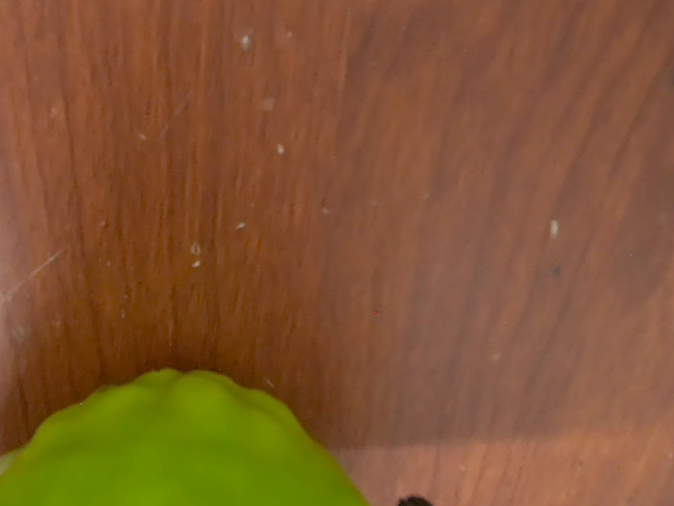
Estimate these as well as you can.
**Compare the depth of point (358, 414) and point (195, 64). Which is farther?**
Point (358, 414).

**Which is at less depth: point (139, 52) or point (576, 80)?**
Point (139, 52).

**What distance separates point (37, 60) from the camera?**
6.8 cm.

**So is point (225, 285) further from the camera than 22 cm, would you say? Yes or no?**
No.

**Find the distance between point (502, 133) and the camera.**
9.7 cm.

**how far between point (37, 60) and point (576, 80)**
8.6 cm.

